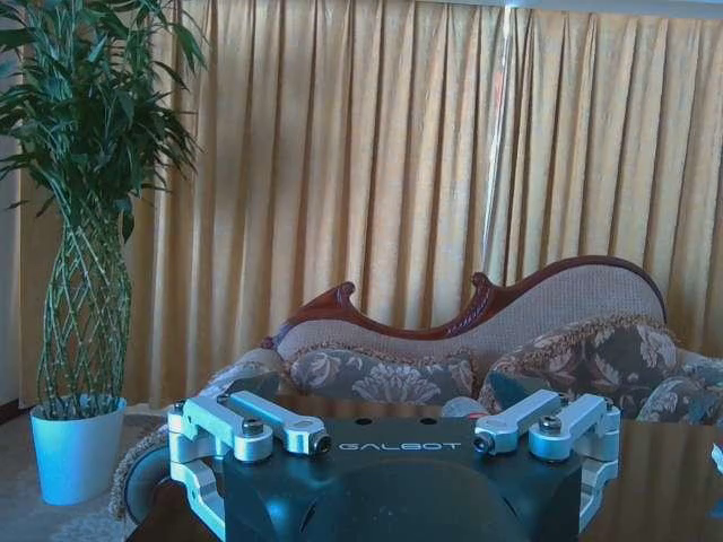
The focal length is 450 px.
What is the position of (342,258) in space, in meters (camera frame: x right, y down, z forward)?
(-0.112, -0.100, 2.433)

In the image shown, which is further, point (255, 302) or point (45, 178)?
point (255, 302)

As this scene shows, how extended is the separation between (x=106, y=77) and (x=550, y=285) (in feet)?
6.267

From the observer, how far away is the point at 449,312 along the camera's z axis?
239.6 centimetres

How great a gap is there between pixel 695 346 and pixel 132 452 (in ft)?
8.950

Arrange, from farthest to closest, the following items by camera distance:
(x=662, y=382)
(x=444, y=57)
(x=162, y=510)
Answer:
(x=444, y=57) > (x=662, y=382) > (x=162, y=510)

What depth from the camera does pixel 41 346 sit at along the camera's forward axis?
2.352 metres

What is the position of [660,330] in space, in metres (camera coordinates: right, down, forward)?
(1.091, 0.199, 1.624)

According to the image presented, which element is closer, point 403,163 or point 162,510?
point 162,510

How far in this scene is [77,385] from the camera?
174.4cm

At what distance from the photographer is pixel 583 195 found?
7.920 feet

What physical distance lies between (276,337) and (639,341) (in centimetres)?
139.3

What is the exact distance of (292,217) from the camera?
241.0 centimetres

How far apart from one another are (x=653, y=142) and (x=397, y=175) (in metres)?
1.395

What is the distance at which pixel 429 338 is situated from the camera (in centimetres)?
186.9

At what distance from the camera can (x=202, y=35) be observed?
2.321m

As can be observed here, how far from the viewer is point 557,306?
1824mm

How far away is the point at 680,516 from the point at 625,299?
1561 mm

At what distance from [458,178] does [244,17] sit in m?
1.407

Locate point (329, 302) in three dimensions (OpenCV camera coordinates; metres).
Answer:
(-0.144, 0.109, 1.891)

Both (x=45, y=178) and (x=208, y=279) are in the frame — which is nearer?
(x=45, y=178)

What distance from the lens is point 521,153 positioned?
2.381 metres

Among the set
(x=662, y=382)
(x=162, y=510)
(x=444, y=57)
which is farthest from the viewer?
(x=444, y=57)
